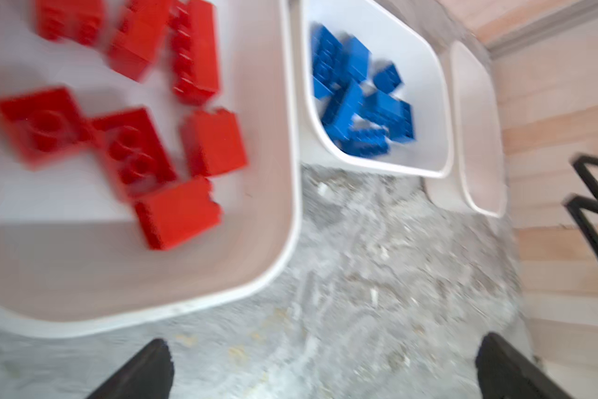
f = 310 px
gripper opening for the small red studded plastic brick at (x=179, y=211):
0.032 m.
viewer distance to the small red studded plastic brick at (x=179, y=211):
0.189 m.
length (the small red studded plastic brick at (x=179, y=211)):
0.045 m.
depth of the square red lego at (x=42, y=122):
0.160 m.
